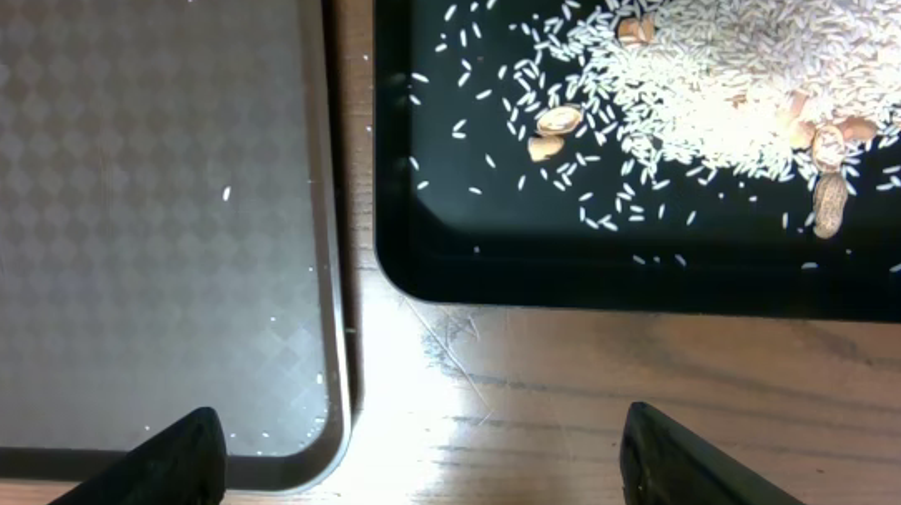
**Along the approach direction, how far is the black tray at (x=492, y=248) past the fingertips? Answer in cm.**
About 16.1 cm, forward only.

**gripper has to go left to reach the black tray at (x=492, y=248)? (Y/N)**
N.

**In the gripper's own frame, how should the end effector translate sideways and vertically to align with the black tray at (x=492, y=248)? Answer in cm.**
You'd move 3.7 cm to the right and 3.2 cm down.

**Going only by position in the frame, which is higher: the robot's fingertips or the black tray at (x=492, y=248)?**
The black tray at (x=492, y=248) is higher in the frame.

